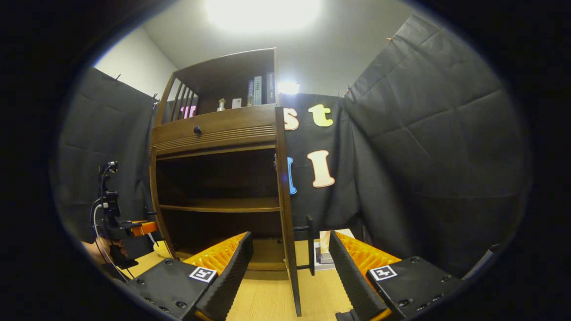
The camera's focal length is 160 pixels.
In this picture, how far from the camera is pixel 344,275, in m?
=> roughly 0.078 m
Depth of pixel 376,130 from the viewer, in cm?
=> roughly 87.5 cm
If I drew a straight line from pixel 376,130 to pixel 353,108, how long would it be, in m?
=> roughly 0.425 m
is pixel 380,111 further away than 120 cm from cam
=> no
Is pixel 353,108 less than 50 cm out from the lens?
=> no
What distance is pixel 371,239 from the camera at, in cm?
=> roughly 83.2 cm
